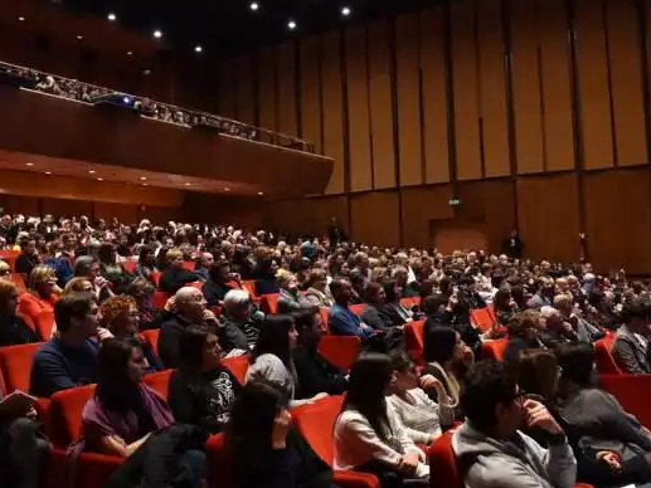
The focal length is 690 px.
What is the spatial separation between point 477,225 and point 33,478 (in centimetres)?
1202

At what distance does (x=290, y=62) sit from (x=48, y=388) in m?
14.0

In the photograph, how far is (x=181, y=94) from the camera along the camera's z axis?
16.4m

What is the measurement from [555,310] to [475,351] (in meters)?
0.94

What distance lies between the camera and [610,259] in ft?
40.0

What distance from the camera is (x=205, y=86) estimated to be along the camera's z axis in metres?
16.9

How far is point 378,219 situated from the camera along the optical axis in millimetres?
14773

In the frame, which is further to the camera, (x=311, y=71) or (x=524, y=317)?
(x=311, y=71)

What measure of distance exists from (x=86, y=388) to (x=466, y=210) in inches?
465

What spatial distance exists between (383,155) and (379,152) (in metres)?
0.11

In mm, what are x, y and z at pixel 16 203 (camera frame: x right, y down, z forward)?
(-5944, -791, 13241)

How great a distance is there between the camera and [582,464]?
89.0 inches

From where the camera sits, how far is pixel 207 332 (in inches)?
95.4

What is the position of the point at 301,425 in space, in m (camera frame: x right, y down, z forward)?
(-0.08, 0.62, 2.36)

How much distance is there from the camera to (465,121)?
534 inches

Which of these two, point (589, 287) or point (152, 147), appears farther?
point (152, 147)

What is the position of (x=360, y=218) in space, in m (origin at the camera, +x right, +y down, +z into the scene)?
(0.77, -0.57, 15.04)

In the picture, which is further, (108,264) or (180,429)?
(108,264)

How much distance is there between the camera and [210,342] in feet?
7.97

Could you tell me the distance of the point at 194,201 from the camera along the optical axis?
16606mm

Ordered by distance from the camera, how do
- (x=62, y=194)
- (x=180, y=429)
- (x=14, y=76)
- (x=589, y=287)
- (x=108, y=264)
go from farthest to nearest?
(x=62, y=194)
(x=14, y=76)
(x=589, y=287)
(x=108, y=264)
(x=180, y=429)

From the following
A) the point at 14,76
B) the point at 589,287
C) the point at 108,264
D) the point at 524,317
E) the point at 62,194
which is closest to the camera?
the point at 524,317

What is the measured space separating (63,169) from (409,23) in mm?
7511
